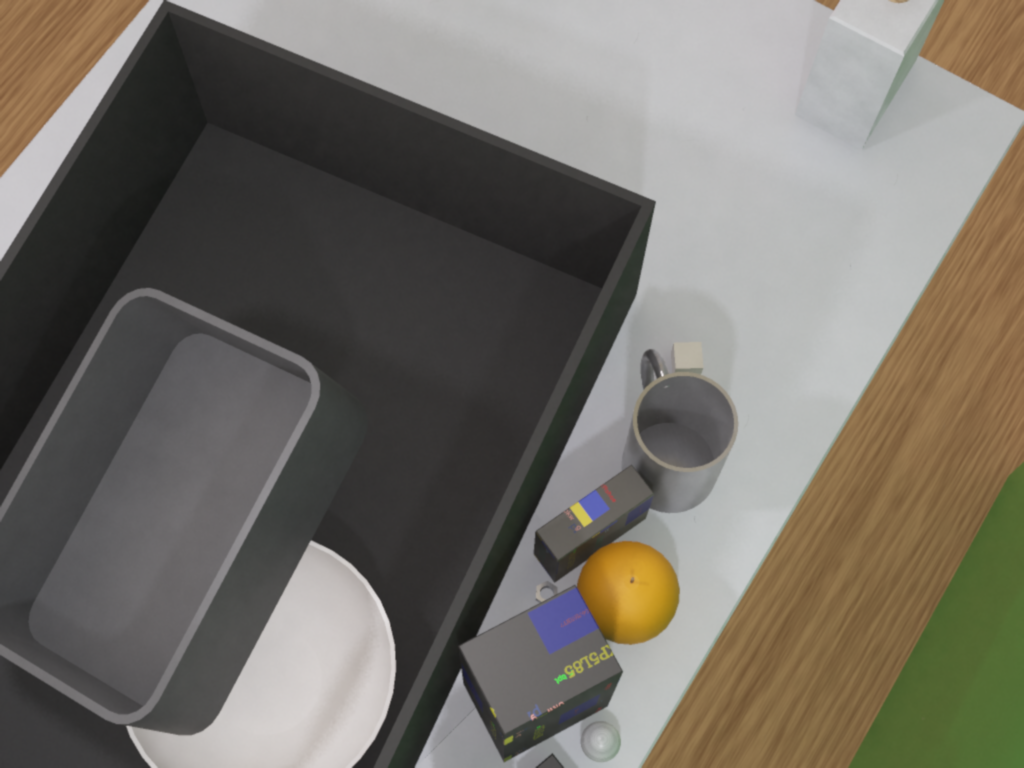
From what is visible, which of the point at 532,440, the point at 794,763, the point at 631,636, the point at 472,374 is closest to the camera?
the point at 532,440

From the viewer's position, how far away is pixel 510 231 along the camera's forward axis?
124.9cm

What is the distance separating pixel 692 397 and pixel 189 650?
16.30 inches

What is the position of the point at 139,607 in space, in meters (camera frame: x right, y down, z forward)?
(-0.265, 0.159, 1.109)

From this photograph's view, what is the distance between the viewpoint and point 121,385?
112.6 cm

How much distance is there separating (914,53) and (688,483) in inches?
16.59

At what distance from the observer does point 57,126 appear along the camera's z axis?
1.32 m

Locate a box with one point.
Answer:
(539, 672)

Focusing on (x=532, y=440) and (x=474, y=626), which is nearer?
(x=532, y=440)

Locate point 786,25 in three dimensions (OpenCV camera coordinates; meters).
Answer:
(0.240, -0.313, 1.361)

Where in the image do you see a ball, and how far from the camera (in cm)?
(600, 741), 112.1 cm

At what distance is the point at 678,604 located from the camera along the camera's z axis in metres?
1.14

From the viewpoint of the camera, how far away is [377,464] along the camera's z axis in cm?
121.9

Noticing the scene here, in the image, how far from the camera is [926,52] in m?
2.18

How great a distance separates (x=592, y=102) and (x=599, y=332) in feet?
0.98

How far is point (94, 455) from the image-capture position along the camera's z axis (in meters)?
1.13

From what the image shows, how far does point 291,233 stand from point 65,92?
100.8 cm

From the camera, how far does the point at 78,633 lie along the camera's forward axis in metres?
1.12

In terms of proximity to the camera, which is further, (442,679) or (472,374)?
(472,374)
